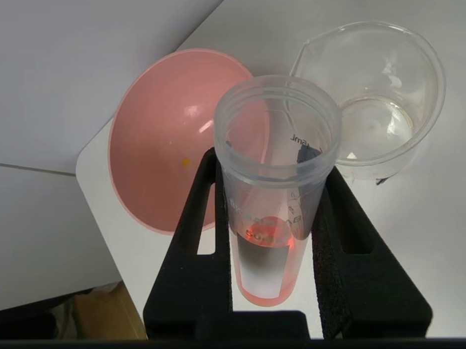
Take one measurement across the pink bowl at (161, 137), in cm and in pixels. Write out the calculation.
True size ≈ 14.5 cm
Edges: (126, 209), (206, 49)
Size in the image = √((206 − 126)² + (209 − 49)²) = 179 px
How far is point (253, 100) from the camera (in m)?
0.11
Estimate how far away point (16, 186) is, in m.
0.38
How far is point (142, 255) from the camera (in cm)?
34.5
